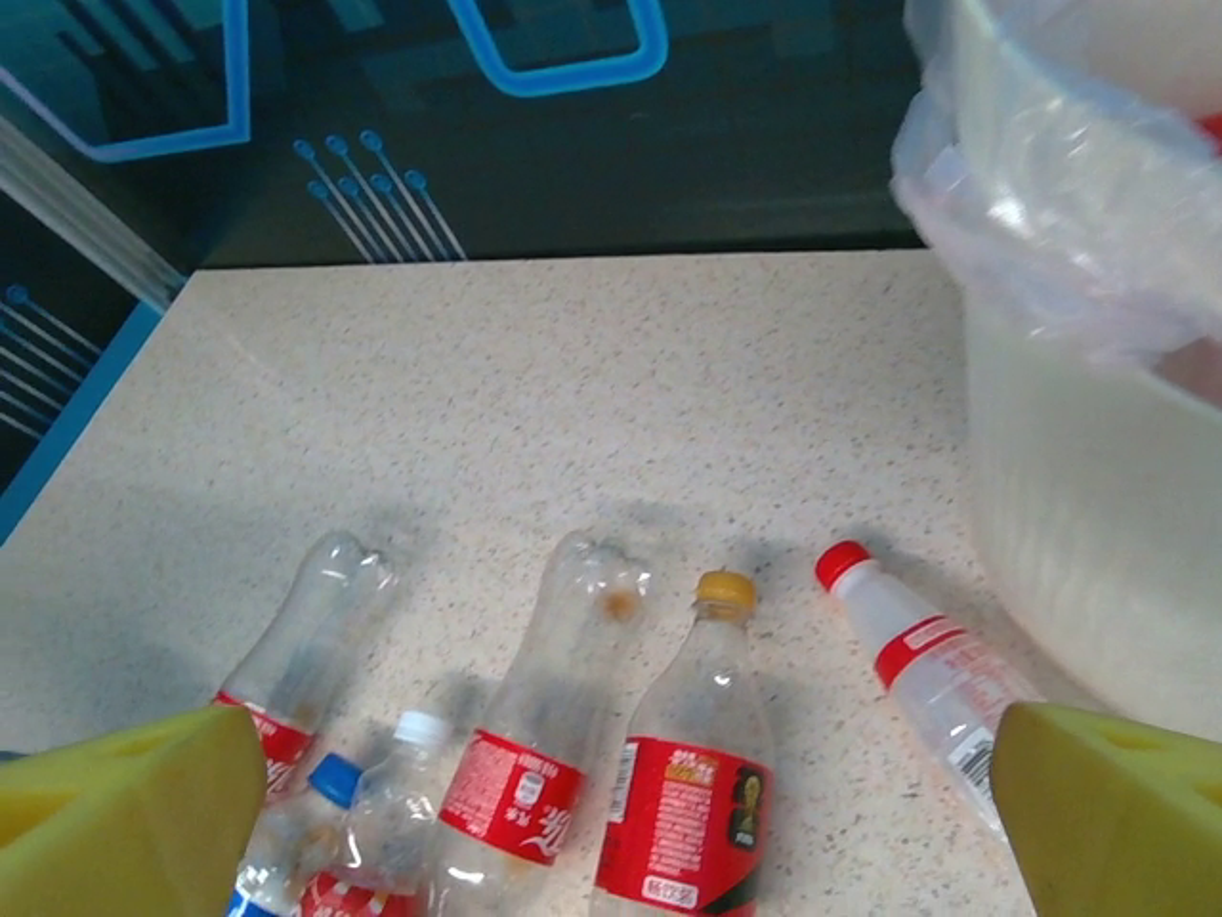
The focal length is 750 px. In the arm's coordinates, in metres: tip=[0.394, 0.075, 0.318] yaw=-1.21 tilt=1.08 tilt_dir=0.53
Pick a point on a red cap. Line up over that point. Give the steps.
Red cap: at (842, 554)
Going straight down, the gripper lands at: (836, 907)
Gap right in the image ~ 0.032 m
Gap up in the image ~ 0.155 m
Image right, in the arm's axes = (cos(yaw), sin(yaw)) = (cos(-1.21), sin(-1.21)) = (0.353, -0.936)
Image up, in the arm's axes = (-sin(yaw), cos(yaw)) = (0.936, 0.353)
Move = gap right * image right + gap up * image up = 0.032 * (0.353, -0.936) + 0.155 * (0.936, 0.353) = (0.156, 0.025) m
Goal = tip + move = (0.394, 0.075) + (0.156, 0.025) = (0.550, 0.100) m
Distance to move = sqrt(0.156**2 + 0.025**2) = 0.158 m
Already lined up (within 0.02 m)? 0.158 >= 0.02, so no
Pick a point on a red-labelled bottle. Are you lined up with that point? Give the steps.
Red-labelled bottle: at (690, 816)
Going straight down, the gripper lands at: (836, 907)
Gap right in the image ~ -0.049 m
Gap up in the image ~ 0.030 m
Image right, in the arm's axes = (cos(yaw), sin(yaw)) = (cos(-1.21), sin(-1.21)) = (0.353, -0.936)
Image up, in the arm's axes = (-sin(yaw), cos(yaw)) = (0.936, 0.353)
Move = gap right * image right + gap up * image up = -0.049 * (0.353, -0.936) + 0.030 * (0.936, 0.353) = (0.011, 0.056) m
Goal = tip + move = (0.394, 0.075) + (0.011, 0.056) = (0.405, 0.131) m
Distance to move = sqrt(0.011**2 + 0.056**2) = 0.057 m
Lined up (within 0.02 m)? 0.057 >= 0.02, so no
